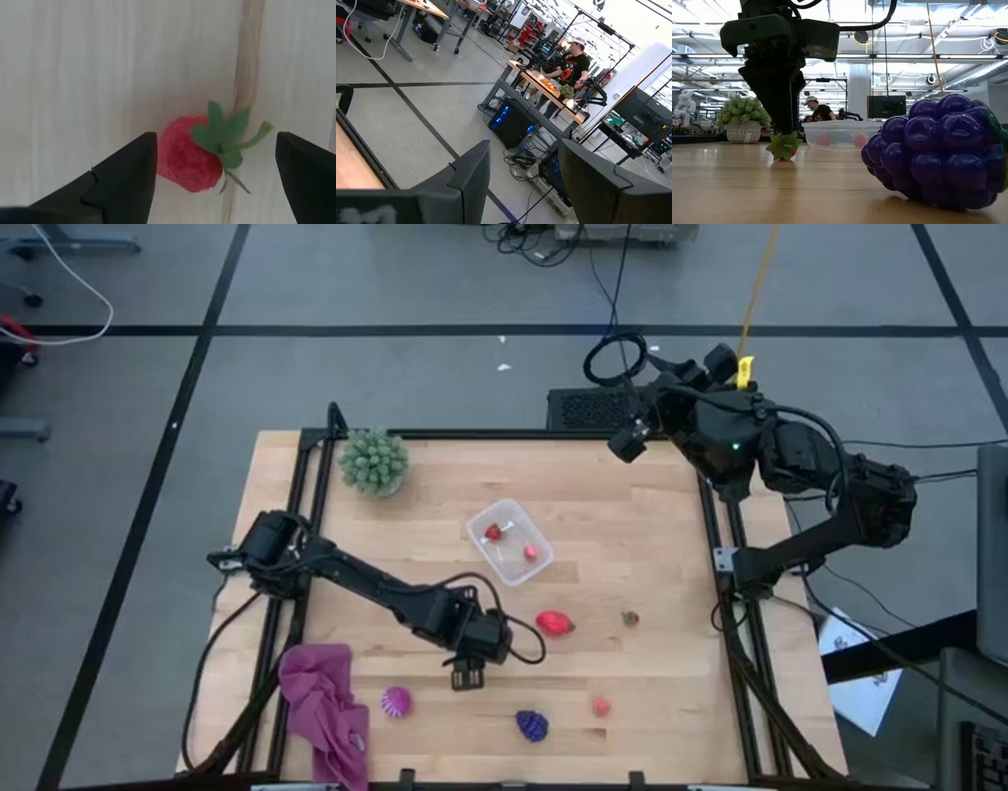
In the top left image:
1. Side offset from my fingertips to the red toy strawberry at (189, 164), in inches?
0.4 inches left
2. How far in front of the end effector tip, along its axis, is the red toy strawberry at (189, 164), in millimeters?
13 millimeters
